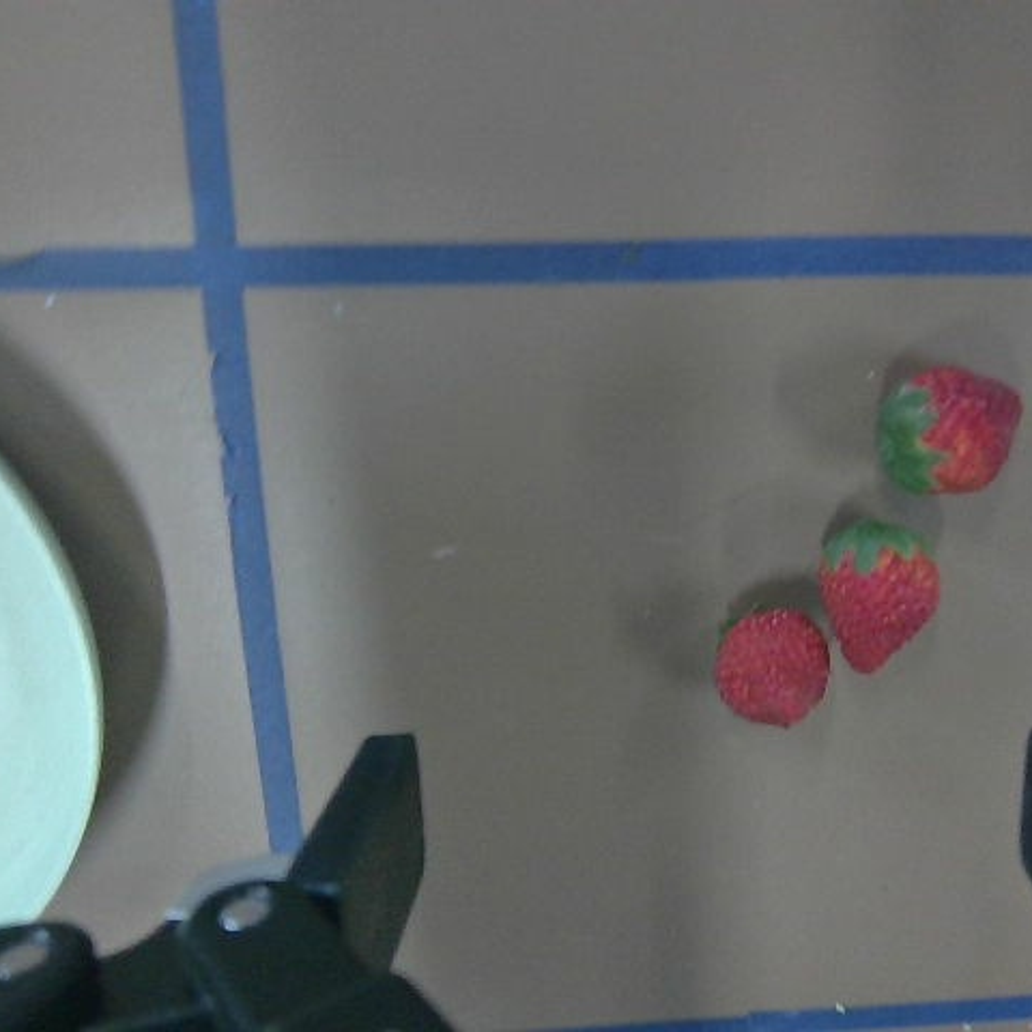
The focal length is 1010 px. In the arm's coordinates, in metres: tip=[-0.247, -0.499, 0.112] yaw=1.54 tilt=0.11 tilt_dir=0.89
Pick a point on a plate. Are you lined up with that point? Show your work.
Plate: at (20, 671)
Going straight down, the gripper lands at: (660, 540)
Offset right in the image ~ -0.165 m
Offset up in the image ~ -0.024 m
Image right, in the arm's axes = (cos(yaw), sin(yaw)) = (cos(1.54), sin(1.54)) = (0.031, 1.000)
Image up, in the arm's axes = (-sin(yaw), cos(yaw)) = (-1.000, 0.031)
Move = offset right * image right + offset up * image up = -0.165 * (0.031, 1.000) + (-0.024) * (-1.000, 0.031) = (0.019, -0.166) m
New position = tip + move = (-0.247, -0.499) + (0.019, -0.166) = (-0.228, -0.665) m
Distance to move = sqrt(0.019**2 + (-0.166)**2) = 0.167 m
Lined up (within 0.02 m)? 0.167 >= 0.02, so no
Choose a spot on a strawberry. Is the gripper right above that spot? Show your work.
Strawberry: at (947, 424)
Going straight down, the gripper lands at: (660, 540)
Offset right in the image ~ 0.067 m
Offset up in the image ~ 0.035 m
Image right, in the arm's axes = (cos(yaw), sin(yaw)) = (cos(1.54), sin(1.54)) = (0.031, 1.000)
Image up, in the arm's axes = (-sin(yaw), cos(yaw)) = (-1.000, 0.031)
Move = offset right * image right + offset up * image up = 0.067 * (0.031, 1.000) + 0.035 * (-1.000, 0.031) = (-0.033, 0.068) m
New position = tip + move = (-0.247, -0.499) + (-0.033, 0.068) = (-0.280, -0.431) m
Distance to move = sqrt((-0.033)**2 + 0.068**2) = 0.076 m
Lined up (within 0.02 m)? 0.076 >= 0.02, so no
